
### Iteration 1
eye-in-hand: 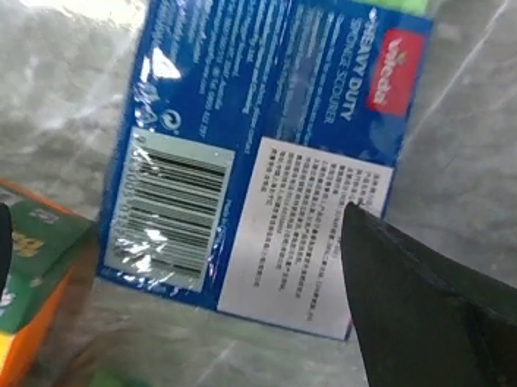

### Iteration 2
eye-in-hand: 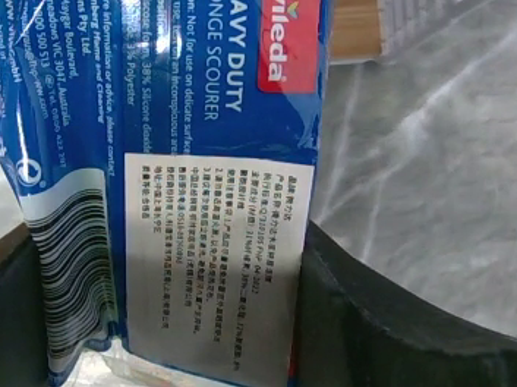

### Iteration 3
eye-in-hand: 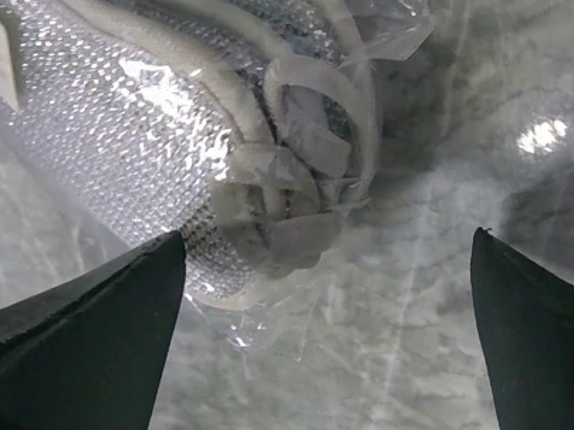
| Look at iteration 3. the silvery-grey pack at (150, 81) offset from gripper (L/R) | 1.5 in left |
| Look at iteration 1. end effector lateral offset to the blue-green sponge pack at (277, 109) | 1.1 in right |
